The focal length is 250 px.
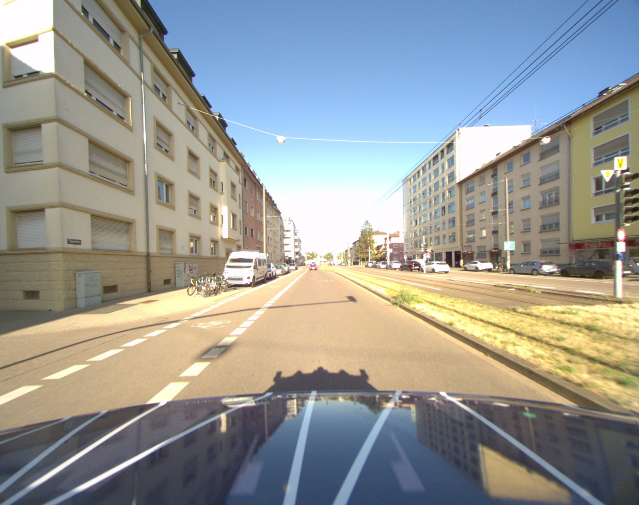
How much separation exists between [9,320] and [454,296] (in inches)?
655

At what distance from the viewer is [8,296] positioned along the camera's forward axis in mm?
9042

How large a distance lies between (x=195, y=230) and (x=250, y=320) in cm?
1402

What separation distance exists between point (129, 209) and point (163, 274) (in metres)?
4.16

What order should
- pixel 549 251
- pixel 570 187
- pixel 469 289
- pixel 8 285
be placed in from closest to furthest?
pixel 8 285 < pixel 469 289 < pixel 570 187 < pixel 549 251

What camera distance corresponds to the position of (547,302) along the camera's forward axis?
365 inches

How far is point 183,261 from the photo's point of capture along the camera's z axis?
1681 cm

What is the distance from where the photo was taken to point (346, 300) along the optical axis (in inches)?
437

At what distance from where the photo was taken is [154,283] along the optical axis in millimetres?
13699

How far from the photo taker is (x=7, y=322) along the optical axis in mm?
7738

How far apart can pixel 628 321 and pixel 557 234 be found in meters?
28.0

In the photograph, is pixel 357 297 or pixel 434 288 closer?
pixel 357 297

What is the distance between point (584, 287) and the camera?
15180mm

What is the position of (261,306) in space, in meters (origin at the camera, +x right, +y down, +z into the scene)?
(-2.26, 2.12, 9.63)

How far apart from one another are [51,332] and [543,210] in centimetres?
4061

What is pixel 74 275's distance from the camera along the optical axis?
910 centimetres

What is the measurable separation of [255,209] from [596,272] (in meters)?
36.6

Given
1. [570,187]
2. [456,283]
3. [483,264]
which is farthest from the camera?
[483,264]

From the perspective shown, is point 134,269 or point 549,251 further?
point 549,251

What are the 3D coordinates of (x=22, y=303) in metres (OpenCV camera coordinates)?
(-10.98, 1.91, 8.96)

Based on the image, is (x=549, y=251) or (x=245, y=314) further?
(x=549, y=251)

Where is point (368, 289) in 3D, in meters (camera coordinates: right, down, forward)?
(2.66, 2.01, 13.54)

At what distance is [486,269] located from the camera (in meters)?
32.6
